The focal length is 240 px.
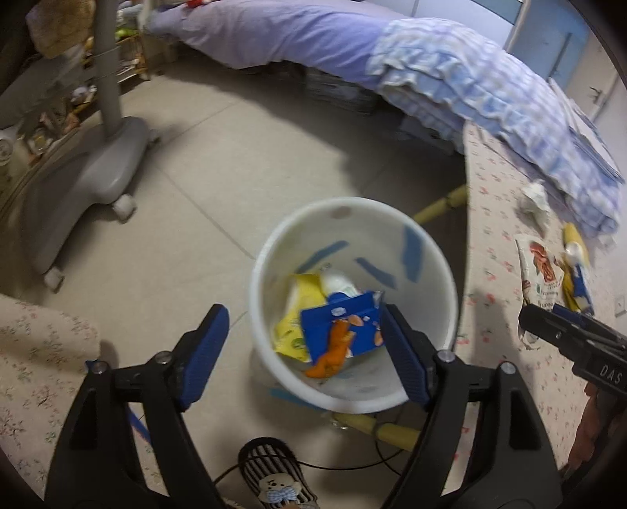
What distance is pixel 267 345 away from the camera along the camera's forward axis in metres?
0.154

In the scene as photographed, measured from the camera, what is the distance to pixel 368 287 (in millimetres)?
328

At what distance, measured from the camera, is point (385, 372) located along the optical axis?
0.708 ft

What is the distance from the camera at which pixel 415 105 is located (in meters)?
0.455

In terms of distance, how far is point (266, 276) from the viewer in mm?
185

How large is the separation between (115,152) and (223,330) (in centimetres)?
69.1

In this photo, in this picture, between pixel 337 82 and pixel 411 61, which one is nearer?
pixel 411 61

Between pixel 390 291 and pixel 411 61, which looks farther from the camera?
pixel 411 61

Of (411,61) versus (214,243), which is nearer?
(411,61)

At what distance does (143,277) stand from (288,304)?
401 millimetres

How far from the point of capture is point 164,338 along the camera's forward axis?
0.413 metres

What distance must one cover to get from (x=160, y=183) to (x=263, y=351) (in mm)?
624

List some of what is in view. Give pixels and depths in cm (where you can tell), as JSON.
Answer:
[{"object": "striped slipper", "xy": [274, 477]}, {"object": "blue snack packet", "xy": [317, 333], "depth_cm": 25.6}, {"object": "yellow wrapper", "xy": [292, 320], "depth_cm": 25.9}, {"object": "white trash bin", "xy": [435, 269], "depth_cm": 20.9}]

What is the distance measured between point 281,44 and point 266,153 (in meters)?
0.369

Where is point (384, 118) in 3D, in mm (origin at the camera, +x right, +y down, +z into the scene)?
(317, -510, 821)

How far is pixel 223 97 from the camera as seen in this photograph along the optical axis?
79.3 centimetres

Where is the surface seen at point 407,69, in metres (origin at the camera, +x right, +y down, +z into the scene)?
(0.204, -0.351, 0.348)

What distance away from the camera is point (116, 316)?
0.411m
